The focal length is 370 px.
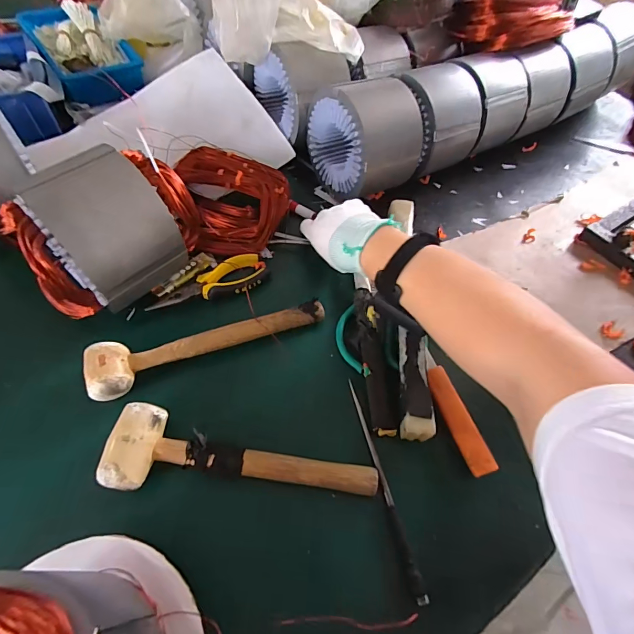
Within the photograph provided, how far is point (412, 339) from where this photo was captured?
412mm

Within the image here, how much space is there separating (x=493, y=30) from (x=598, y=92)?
0.255 metres

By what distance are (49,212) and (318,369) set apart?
30.8 cm

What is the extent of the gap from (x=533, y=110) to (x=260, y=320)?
615mm

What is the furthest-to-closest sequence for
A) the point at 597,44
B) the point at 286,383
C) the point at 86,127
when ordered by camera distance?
1. the point at 597,44
2. the point at 86,127
3. the point at 286,383

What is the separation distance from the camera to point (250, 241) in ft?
1.714

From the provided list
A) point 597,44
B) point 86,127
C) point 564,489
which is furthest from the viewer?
point 597,44

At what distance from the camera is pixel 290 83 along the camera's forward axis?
55.5 cm

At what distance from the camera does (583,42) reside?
658 mm

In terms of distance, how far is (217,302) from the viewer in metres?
0.477

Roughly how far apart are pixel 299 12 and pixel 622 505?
0.672 m

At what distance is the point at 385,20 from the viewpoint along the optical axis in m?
0.641

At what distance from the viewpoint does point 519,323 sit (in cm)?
24.9

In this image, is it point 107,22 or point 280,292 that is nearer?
point 280,292

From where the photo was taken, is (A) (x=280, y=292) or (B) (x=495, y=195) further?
(B) (x=495, y=195)

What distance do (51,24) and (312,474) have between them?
89.3 cm

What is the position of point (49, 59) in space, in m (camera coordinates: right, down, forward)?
(-0.445, -0.428, 0.613)

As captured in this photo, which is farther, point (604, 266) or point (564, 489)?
point (604, 266)

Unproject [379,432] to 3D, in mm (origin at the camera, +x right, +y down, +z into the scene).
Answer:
(66, 121, 386)

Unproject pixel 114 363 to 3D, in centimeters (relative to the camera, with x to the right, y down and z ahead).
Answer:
(-21.1, 4.9, 38.5)

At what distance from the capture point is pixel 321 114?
545 millimetres

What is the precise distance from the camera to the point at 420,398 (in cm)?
37.8

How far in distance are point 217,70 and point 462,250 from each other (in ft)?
1.661
